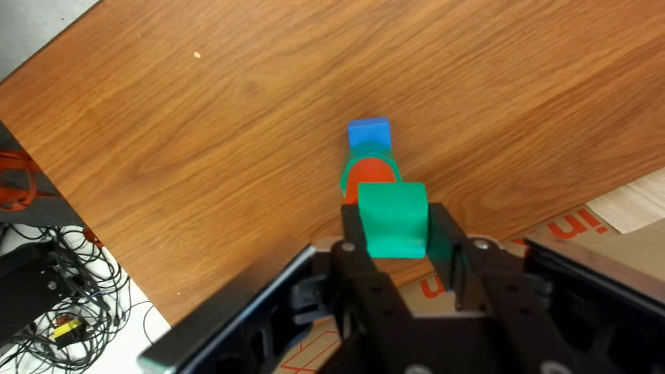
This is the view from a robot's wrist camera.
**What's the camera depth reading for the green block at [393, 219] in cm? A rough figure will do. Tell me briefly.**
The z-distance from the camera to the green block at [393, 219] is 16 centimeters.

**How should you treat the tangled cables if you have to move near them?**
Move slowly and keep clear of the loops so that you don't snag or pull them.

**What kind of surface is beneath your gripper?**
It is a flat brown surface with a wood-grain pattern.

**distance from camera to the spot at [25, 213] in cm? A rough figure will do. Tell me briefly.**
From where the picture was taken, the spot at [25, 213] is about 103 centimeters away.

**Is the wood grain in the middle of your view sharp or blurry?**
Sharp

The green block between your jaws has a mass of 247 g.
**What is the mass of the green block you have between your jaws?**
It is 247 g.

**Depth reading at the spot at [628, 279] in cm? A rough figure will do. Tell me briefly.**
The distance between the lens and the spot at [628, 279] is 11 centimeters.

